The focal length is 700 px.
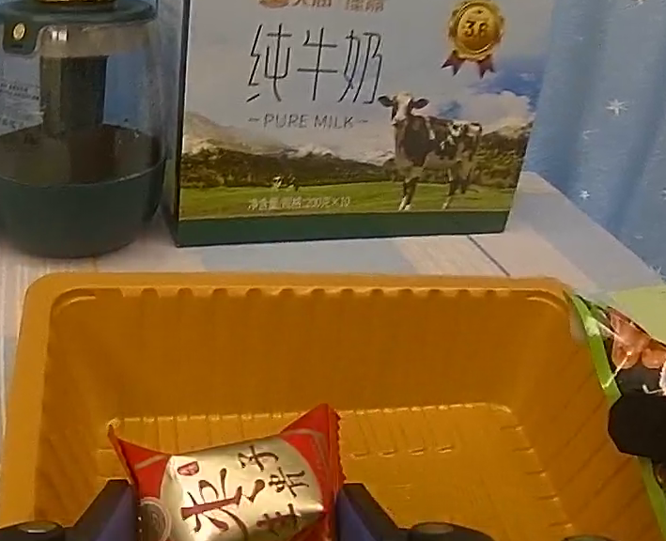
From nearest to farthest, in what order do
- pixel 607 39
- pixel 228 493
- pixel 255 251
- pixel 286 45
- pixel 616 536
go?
1. pixel 228 493
2. pixel 616 536
3. pixel 286 45
4. pixel 255 251
5. pixel 607 39

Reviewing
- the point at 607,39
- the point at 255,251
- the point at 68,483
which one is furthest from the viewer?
the point at 607,39

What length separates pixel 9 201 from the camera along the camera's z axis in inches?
15.80

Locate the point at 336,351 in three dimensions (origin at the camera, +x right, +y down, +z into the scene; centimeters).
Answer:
(0.2, 3.8, 33.2)

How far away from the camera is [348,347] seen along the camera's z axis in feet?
1.091

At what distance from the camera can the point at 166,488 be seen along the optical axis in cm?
14.1

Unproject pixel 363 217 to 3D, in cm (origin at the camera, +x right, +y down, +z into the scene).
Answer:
(2.3, -3.9, 51.4)

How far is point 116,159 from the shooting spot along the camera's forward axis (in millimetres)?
414

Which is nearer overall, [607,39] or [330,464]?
[330,464]

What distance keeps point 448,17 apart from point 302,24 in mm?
107

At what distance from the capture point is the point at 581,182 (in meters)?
0.772

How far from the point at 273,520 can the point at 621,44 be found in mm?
714

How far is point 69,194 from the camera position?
15.76 inches

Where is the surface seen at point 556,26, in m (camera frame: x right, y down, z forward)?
(0.244, -0.262, 0.698)

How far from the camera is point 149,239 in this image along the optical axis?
0.472 m

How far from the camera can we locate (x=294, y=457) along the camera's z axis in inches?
6.00

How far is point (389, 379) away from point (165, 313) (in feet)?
0.384

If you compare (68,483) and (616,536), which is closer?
(68,483)

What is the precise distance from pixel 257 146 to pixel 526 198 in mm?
310

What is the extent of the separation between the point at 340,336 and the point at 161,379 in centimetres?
8.6

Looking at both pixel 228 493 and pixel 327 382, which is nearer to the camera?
pixel 228 493

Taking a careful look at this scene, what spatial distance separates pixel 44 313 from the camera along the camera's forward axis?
10.53 inches

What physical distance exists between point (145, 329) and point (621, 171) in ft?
2.134
